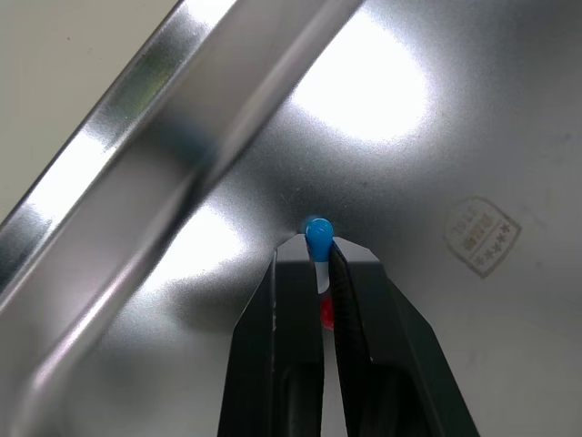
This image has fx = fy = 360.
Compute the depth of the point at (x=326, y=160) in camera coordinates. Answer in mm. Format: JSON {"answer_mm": 106}
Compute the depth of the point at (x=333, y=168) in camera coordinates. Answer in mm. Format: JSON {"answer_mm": 106}
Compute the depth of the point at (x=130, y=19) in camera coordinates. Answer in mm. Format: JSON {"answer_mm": 100}
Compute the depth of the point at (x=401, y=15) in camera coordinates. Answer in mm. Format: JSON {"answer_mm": 103}
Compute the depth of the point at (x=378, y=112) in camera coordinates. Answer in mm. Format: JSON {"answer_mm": 105}
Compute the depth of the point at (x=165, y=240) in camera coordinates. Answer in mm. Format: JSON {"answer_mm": 102}
